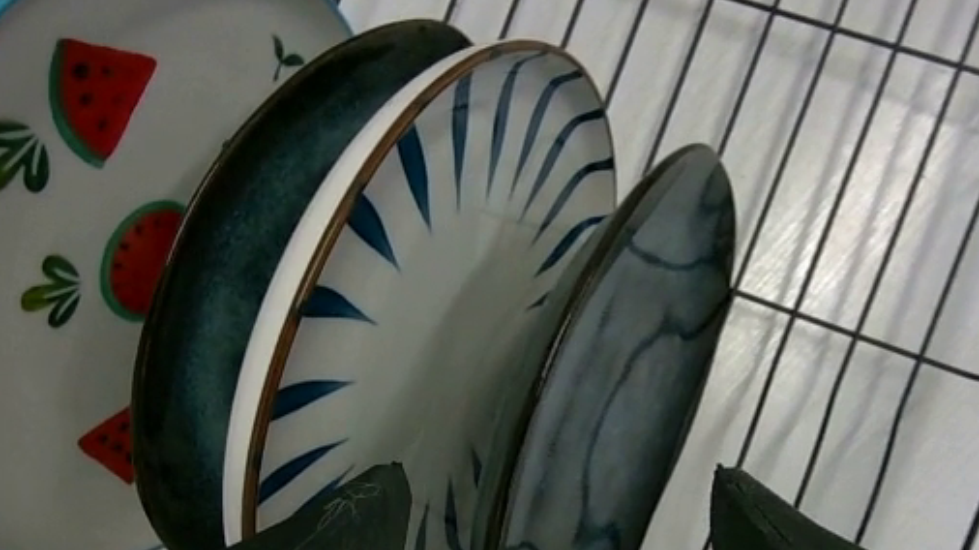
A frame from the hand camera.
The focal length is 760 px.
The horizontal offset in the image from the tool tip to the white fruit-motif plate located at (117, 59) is 119 mm to the left.
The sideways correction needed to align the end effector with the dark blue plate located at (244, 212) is 78 mm to the left.
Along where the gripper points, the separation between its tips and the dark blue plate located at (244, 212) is 74 mm.
